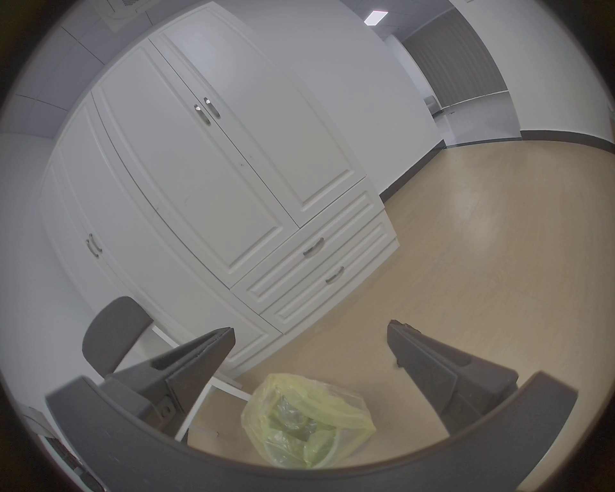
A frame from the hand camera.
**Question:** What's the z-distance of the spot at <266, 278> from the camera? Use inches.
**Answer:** 27.1 in.

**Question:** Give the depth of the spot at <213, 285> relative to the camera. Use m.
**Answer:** 0.634 m.

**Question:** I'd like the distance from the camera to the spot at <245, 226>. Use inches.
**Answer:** 24.3 in.

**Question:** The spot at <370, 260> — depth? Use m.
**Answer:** 0.817 m.

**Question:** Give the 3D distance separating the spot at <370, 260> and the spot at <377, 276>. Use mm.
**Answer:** 97 mm.

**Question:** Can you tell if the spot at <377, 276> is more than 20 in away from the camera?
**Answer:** Yes.

